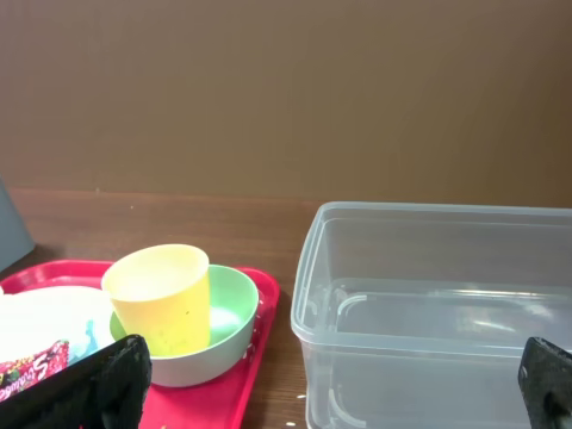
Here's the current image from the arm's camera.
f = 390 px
the light-green bowl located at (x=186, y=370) lateral offset from jaws (inches)	left: 4.3
the light-green bowl ahead of fingertips along the approach axis (inches)	5.4
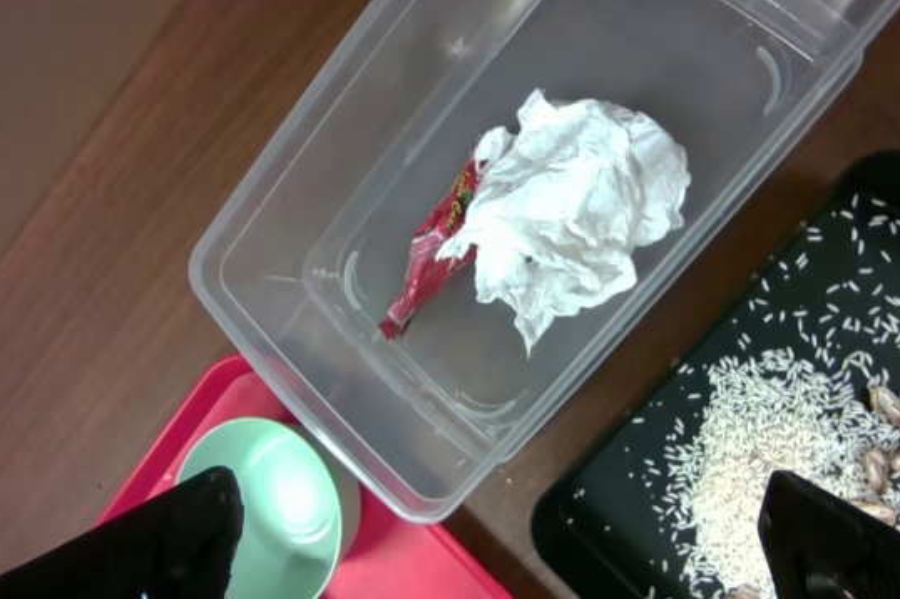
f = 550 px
the black tray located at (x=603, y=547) lateral offset from jaws (inches)	right: 2.3
the black tray ahead of fingertips along the approach axis (inches)	6.0
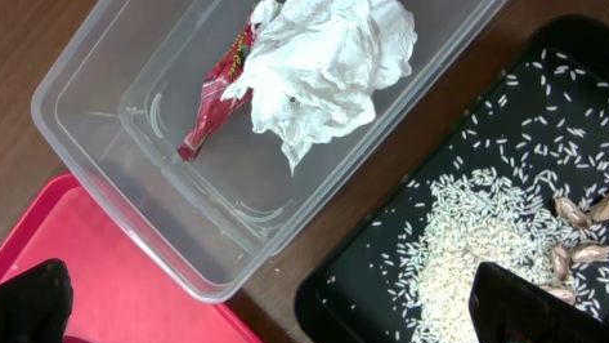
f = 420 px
the black tray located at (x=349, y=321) lateral offset from jaws (inches)	right: 2.3
the black tray ahead of fingertips along the approach axis (inches)	6.0
